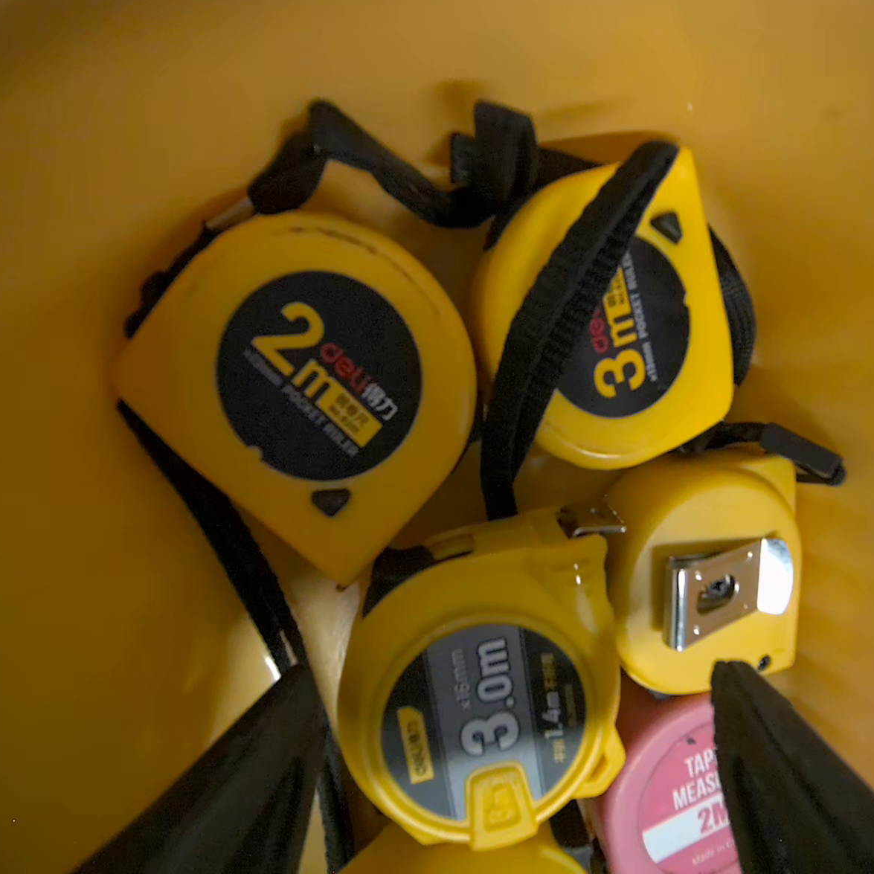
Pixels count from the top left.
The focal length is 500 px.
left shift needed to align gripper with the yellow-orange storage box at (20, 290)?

Yes.

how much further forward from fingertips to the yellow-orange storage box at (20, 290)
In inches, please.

0.2 inches.

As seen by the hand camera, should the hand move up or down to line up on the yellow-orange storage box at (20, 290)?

Up.

